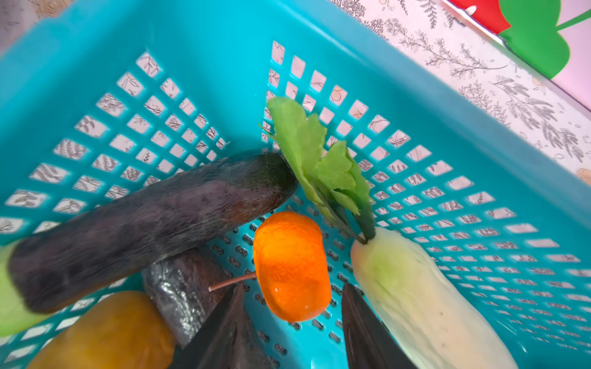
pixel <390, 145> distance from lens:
9.6 centimetres
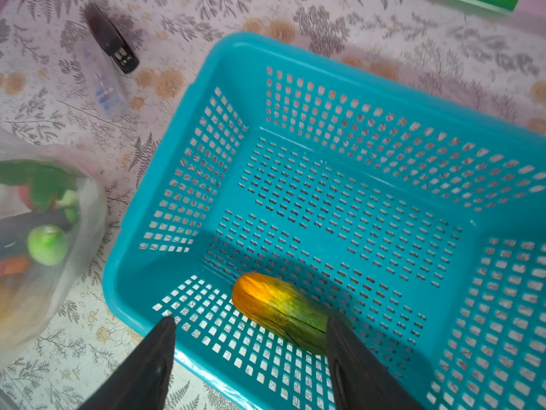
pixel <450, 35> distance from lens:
30.6 centimetres
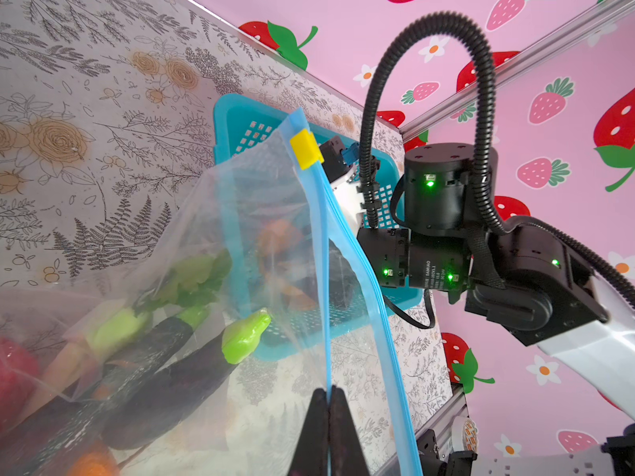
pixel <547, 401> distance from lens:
57.7 centimetres
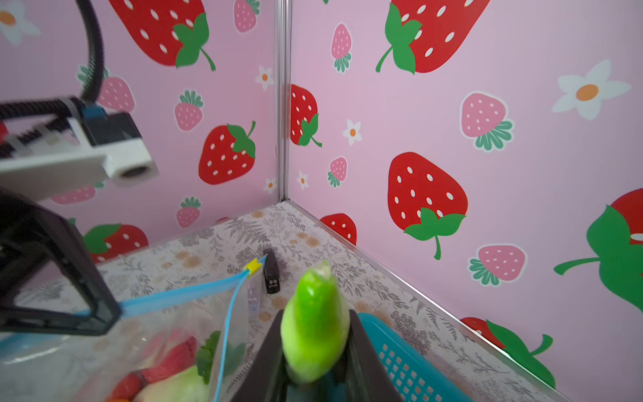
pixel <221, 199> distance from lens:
73.0 centimetres
